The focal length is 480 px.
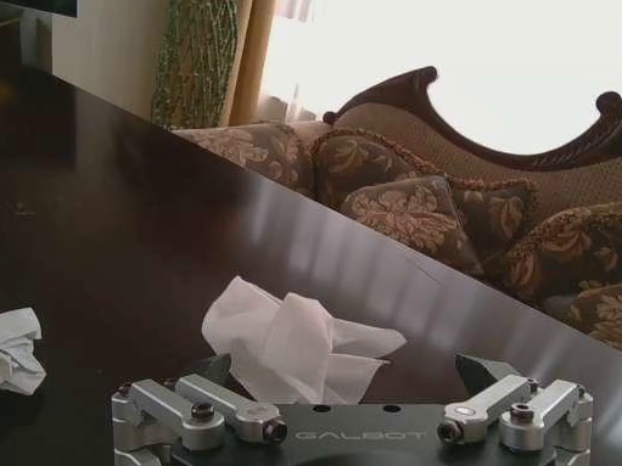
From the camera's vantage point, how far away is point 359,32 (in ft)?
7.499

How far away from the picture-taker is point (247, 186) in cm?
47.8

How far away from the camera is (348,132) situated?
1.550 metres

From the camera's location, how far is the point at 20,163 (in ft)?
1.341

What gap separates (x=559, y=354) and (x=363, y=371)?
0.178 m

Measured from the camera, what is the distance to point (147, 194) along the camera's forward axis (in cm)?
41.4

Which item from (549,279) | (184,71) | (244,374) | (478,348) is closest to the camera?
(244,374)

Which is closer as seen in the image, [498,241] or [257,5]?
[498,241]

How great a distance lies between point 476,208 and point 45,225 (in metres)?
1.210

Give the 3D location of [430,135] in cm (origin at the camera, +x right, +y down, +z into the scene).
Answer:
(39.5, -32.2, 157.8)

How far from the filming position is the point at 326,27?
2.380 metres

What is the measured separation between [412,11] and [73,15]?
145.2 cm

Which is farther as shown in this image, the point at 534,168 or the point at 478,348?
the point at 534,168

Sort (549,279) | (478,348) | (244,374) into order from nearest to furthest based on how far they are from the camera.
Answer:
(244,374) → (478,348) → (549,279)

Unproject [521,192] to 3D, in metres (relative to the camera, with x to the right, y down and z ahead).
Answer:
(0.595, -0.114, 1.331)

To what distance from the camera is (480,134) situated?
2.067 metres

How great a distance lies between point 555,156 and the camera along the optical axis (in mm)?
1440

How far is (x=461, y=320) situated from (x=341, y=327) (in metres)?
0.114

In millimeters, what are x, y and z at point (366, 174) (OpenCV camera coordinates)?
(174, -180, 1474)

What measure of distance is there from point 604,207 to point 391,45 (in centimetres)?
134.0

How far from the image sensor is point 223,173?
1.631 ft

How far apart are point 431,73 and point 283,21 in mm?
1212

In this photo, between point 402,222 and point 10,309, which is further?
point 402,222
